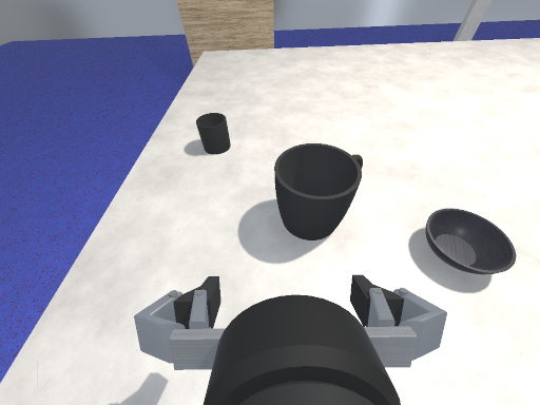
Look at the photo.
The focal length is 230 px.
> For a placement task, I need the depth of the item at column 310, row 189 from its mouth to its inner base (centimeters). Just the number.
9
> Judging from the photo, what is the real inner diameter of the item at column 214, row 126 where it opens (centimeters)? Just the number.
5
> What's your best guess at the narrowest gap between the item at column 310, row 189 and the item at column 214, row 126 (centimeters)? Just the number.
17
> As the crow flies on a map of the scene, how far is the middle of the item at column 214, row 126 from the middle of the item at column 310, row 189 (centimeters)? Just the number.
24
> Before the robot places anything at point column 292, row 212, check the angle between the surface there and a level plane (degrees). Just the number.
86
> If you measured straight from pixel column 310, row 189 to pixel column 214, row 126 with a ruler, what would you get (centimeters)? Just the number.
20
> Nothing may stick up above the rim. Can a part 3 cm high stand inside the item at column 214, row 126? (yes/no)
yes
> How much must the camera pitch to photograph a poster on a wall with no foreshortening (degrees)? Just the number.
48
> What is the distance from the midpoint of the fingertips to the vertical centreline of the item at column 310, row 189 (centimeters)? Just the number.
15
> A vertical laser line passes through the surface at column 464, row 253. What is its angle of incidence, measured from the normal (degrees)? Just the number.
0
